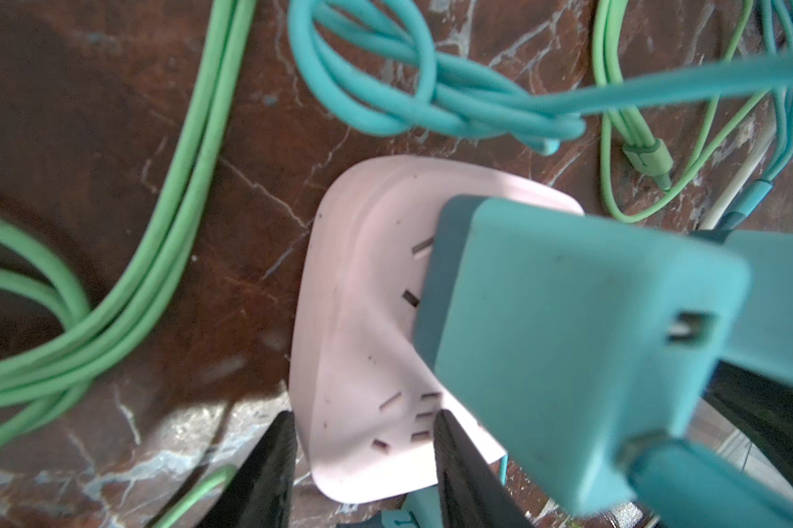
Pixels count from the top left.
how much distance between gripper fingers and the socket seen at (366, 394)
2.0cm

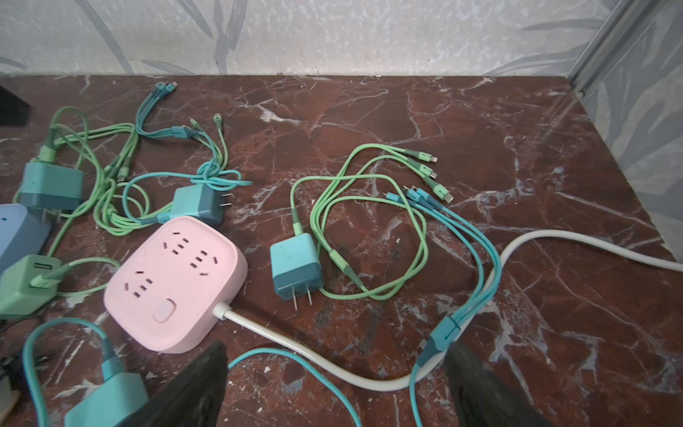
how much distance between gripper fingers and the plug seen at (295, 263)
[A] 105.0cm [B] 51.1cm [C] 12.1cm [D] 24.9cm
C

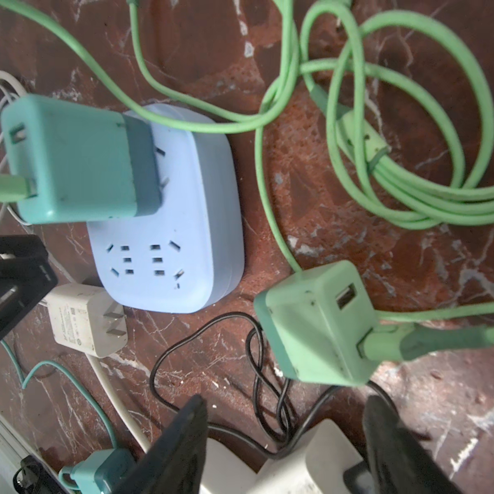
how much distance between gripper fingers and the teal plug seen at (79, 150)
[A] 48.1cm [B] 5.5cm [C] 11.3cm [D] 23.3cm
C

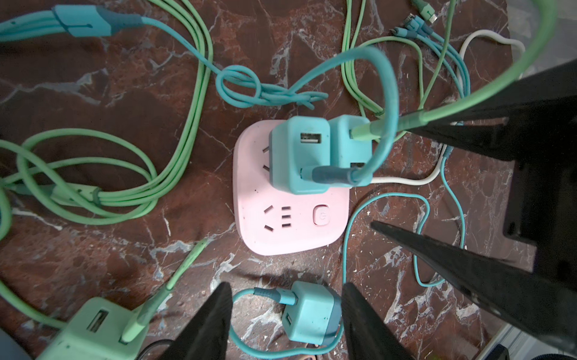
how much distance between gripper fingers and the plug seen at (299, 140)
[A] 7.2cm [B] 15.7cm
A

